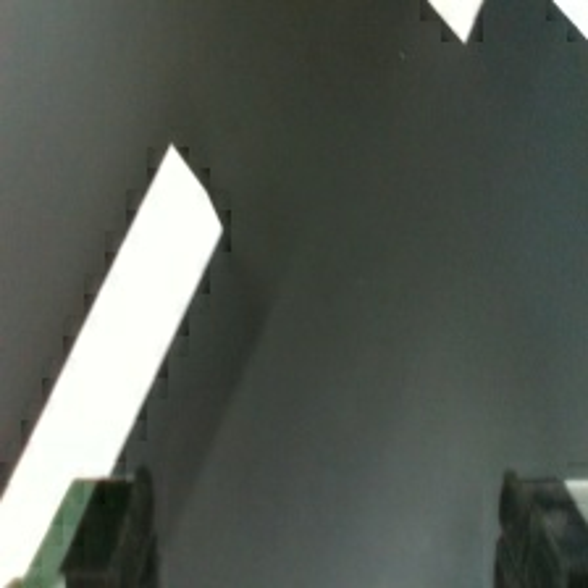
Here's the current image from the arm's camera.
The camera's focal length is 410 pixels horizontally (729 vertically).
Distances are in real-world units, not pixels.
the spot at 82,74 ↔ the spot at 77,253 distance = 5.4 cm.
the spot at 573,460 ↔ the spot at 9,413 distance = 26.7 cm.
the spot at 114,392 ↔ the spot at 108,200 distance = 5.8 cm.
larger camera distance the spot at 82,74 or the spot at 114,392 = The spot at 82,74.
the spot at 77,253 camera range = 20.9 cm.
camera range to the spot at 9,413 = 20.2 cm.
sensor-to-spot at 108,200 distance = 21.1 cm.
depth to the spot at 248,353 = 20.0 cm.
